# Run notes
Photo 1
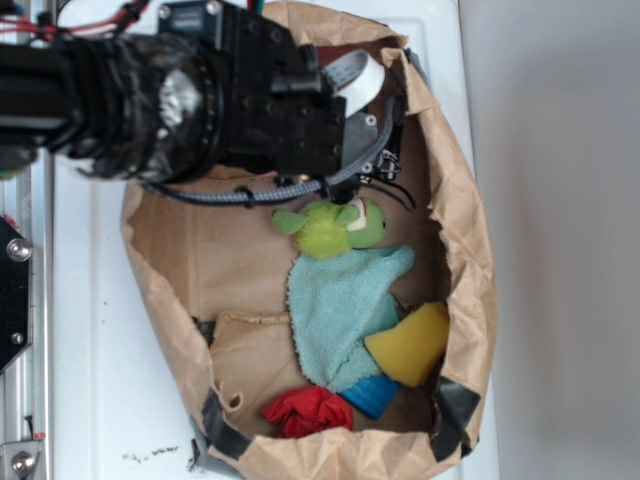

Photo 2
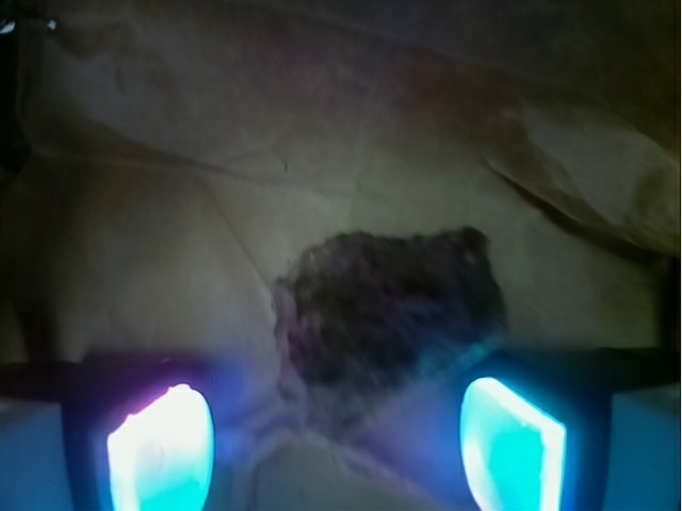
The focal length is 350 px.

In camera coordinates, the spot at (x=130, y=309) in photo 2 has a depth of 8.0 centimetres.
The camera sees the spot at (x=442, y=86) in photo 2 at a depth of 6.9 centimetres.
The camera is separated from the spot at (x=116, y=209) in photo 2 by 8.2 centimetres.
